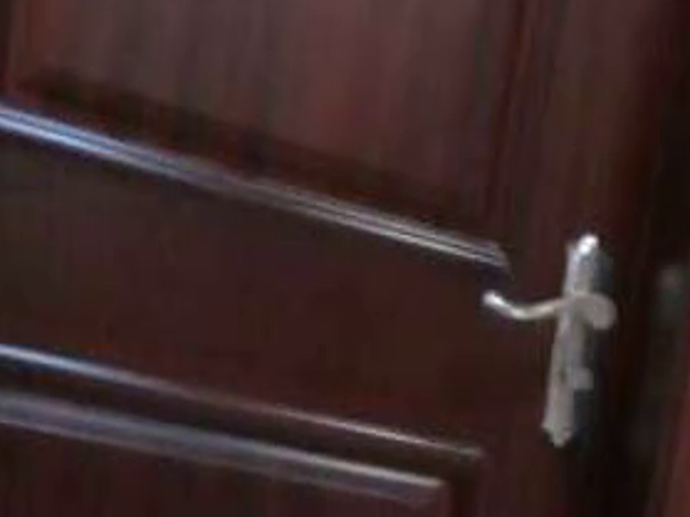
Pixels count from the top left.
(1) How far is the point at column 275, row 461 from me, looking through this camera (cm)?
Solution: 71.3 cm
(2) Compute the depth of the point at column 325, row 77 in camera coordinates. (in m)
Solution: 0.697 m
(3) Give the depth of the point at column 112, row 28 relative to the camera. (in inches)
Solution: 26.8 in
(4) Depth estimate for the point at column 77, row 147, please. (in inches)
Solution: 27.0 in
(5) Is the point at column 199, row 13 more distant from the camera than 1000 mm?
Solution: no
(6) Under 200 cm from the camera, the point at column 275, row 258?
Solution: yes
